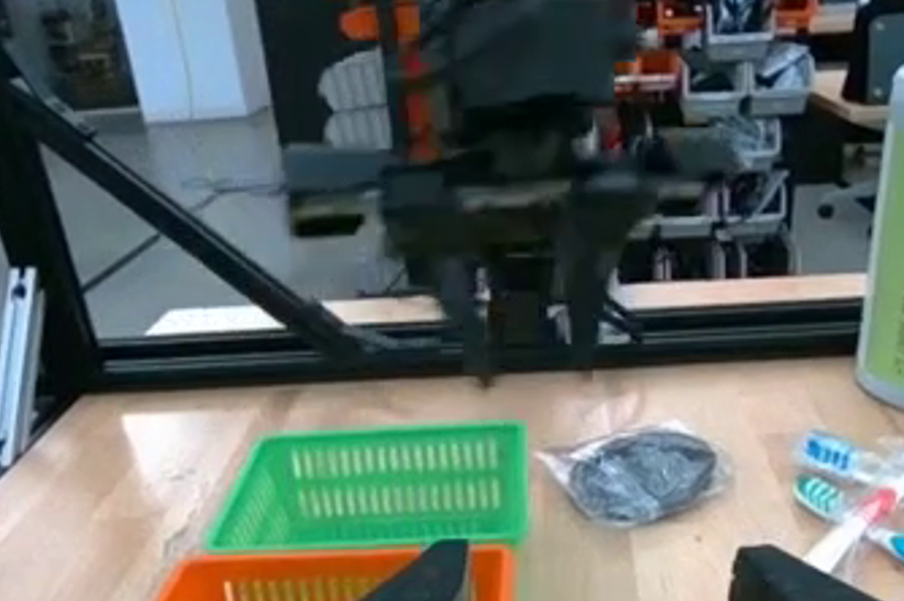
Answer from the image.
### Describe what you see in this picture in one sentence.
A wooden table holds a green basket, an orange basket, a dark item in clear plastic wrapping and some toothbrushes, with another dark robot gripper above the table and shelves of bins in the background.

### What is the depth gap between the gripper fingertips and the dark pouch at pixel column 640, row 477, along the approach direction only?
The dark pouch at pixel column 640, row 477: 0.379 metres.

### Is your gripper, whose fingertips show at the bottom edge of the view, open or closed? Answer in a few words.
It is open.

### Measure the sideways offset of the dark pouch at pixel column 640, row 477 from the jaws.
Should be 0.065 metres right.

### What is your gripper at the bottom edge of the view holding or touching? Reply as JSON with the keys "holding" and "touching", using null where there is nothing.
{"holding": null, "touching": null}

